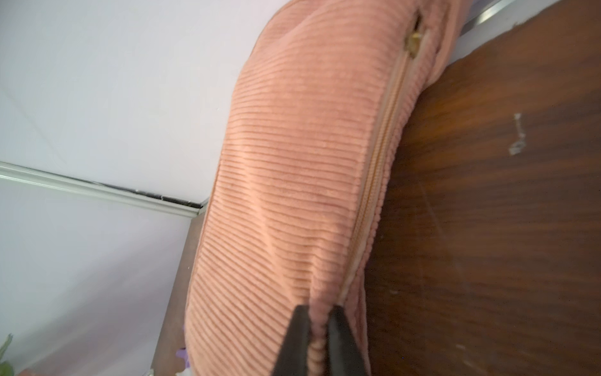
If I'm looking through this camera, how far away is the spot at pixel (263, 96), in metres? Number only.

0.131

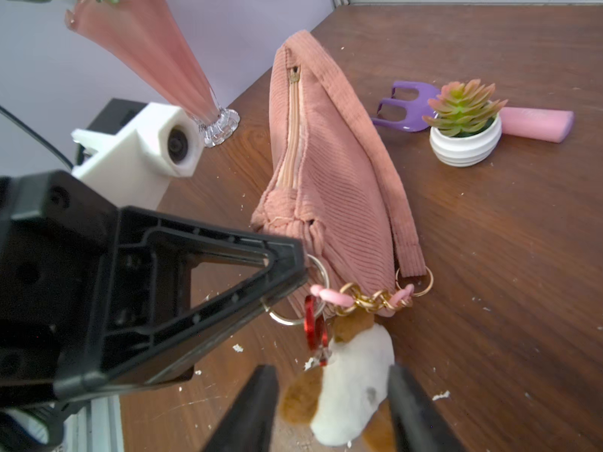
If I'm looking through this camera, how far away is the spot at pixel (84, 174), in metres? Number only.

0.132

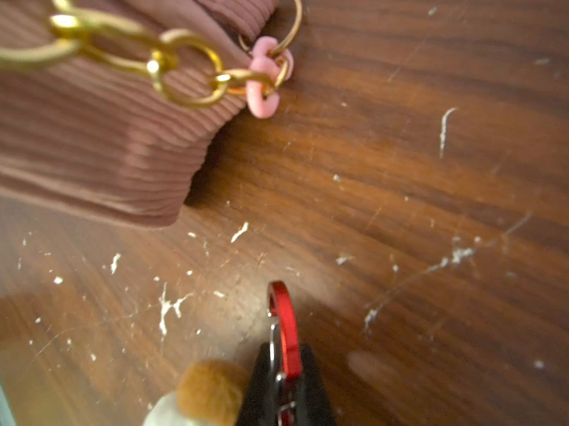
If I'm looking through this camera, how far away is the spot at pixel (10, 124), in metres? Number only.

0.069

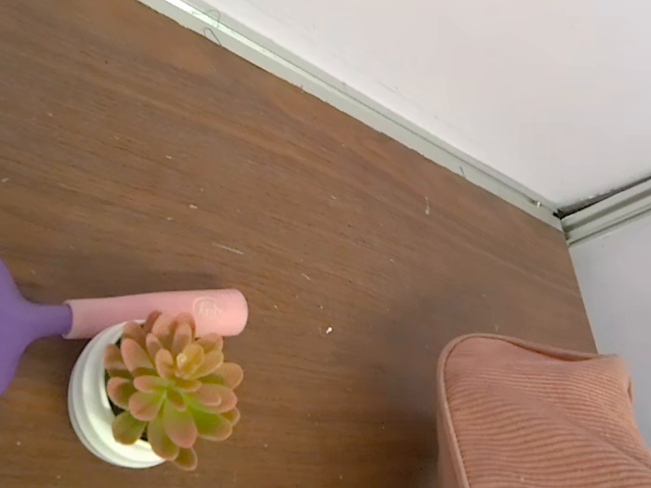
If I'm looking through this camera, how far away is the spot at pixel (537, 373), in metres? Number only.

0.410

